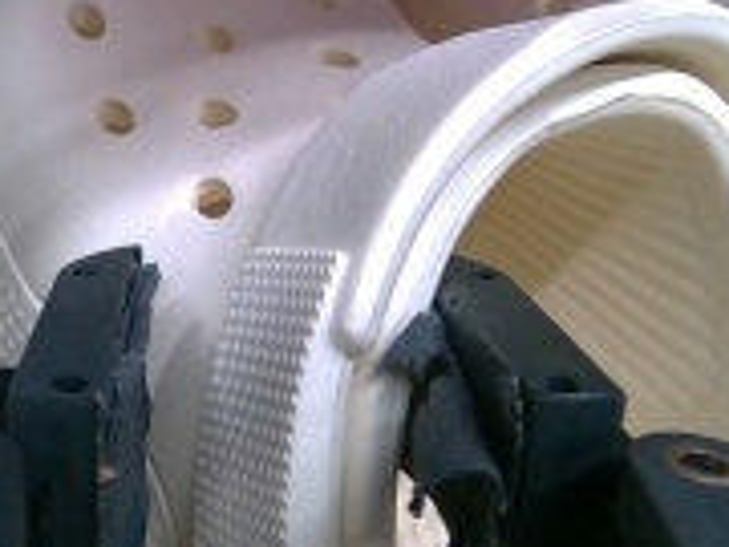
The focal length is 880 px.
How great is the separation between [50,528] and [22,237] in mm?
66

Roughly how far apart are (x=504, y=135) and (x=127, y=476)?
0.05m

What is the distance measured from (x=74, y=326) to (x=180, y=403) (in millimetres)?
15

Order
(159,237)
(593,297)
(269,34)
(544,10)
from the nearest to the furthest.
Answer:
(159,237)
(593,297)
(269,34)
(544,10)

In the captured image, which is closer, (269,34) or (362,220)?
(362,220)

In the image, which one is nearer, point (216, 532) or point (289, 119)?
point (216, 532)

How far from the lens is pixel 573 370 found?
78 millimetres

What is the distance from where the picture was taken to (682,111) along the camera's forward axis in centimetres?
9.7

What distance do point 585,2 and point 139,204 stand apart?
115mm

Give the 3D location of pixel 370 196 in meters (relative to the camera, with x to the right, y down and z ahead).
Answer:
(0.000, -0.007, 0.083)

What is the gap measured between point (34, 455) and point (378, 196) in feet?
0.13

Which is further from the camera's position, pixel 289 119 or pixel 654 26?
pixel 289 119

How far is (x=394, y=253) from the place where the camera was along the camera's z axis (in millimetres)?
81

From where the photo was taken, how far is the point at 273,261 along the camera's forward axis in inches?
3.40

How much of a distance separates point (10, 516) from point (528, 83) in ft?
0.20

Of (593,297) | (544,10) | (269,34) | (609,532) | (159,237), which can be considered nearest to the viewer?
(609,532)

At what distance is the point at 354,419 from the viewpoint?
8.0 cm

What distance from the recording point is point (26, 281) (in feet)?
0.41

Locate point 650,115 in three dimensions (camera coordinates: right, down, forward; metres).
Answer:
(0.029, -0.016, 0.098)

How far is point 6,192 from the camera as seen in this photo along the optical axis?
13.4 cm

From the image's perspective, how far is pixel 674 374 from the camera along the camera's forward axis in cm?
12.3

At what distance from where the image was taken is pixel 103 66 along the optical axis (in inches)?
5.51

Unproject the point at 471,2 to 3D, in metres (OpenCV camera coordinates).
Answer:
(0.022, -0.058, 0.194)
